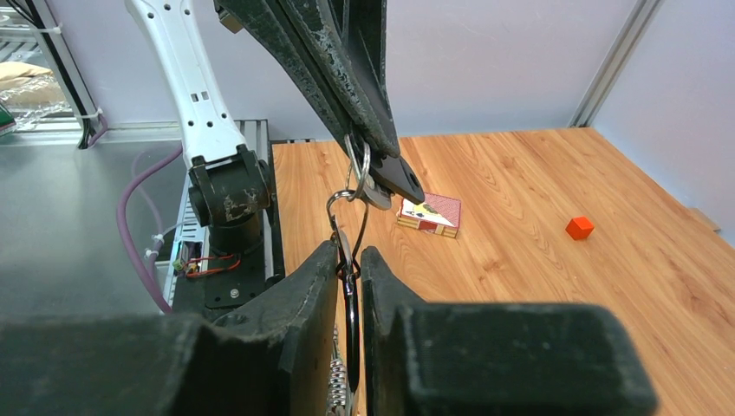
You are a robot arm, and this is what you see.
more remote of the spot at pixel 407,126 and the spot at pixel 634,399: spot at pixel 407,126
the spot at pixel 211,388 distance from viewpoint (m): 0.038
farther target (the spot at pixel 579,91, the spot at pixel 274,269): spot at pixel 579,91
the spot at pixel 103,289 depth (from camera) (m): 0.441
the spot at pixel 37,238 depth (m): 0.484
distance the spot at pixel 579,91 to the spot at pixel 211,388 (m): 0.971
